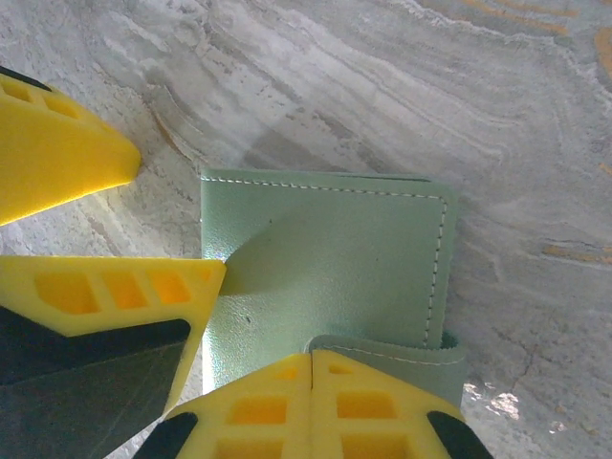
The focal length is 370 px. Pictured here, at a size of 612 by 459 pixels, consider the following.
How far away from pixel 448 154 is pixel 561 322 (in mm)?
51

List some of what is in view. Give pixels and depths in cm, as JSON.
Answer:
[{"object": "pale-green card holder", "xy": [325, 249], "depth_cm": 10.0}]

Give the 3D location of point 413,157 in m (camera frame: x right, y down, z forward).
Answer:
(0.029, -0.020, 0.103)

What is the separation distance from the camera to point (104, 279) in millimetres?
78

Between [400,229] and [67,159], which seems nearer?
[400,229]

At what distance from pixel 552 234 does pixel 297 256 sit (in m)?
0.065

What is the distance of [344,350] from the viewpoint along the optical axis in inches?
3.82

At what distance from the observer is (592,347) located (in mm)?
91

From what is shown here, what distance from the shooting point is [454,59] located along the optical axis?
9.5cm

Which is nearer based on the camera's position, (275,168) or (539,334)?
(539,334)

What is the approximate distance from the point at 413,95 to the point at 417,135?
0.011 metres

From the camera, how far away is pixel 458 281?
102 millimetres

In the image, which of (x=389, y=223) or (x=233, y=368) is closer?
(x=389, y=223)

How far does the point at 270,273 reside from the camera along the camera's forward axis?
10.8 centimetres

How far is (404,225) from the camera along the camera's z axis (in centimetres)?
9.1

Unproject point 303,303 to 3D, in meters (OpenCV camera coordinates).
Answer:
(-0.001, 0.021, 0.105)

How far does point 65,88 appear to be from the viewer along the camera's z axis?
0.157 metres
